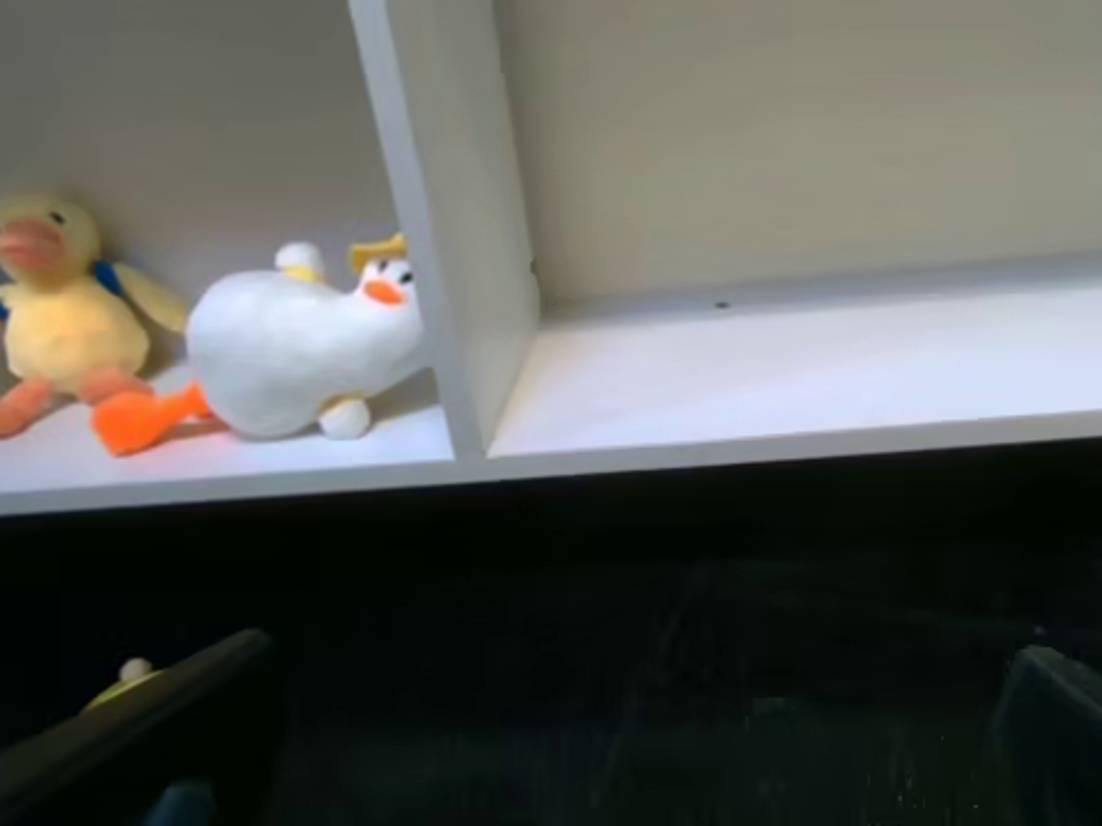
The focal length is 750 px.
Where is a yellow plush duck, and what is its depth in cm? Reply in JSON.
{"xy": [74, 331], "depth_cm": 40.0}
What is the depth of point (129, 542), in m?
0.45
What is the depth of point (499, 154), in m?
0.40
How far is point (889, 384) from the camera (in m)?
0.34
